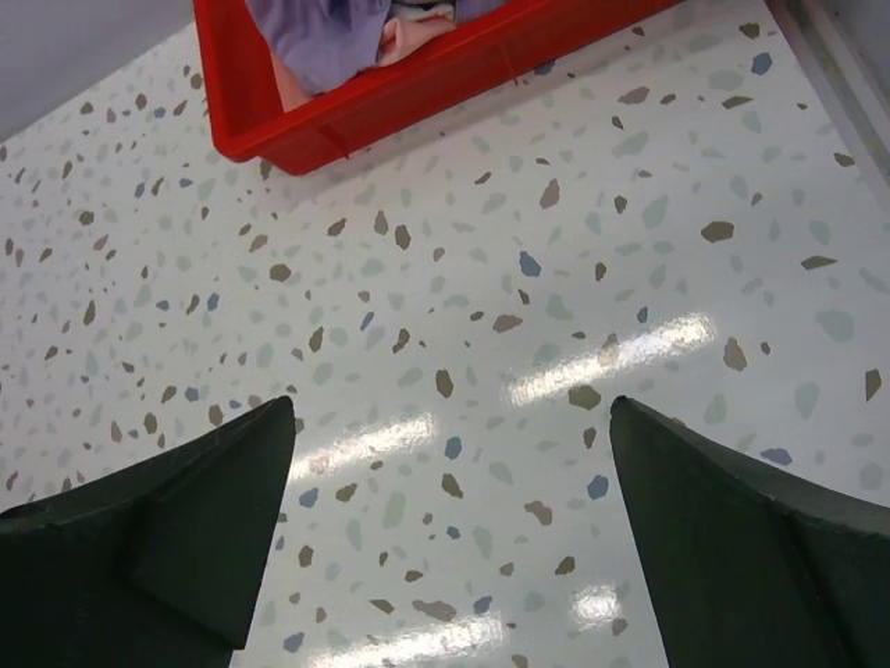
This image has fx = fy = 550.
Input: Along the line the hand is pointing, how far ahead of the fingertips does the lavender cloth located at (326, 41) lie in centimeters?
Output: 35.1 cm.
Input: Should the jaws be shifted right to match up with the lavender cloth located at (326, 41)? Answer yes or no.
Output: No.
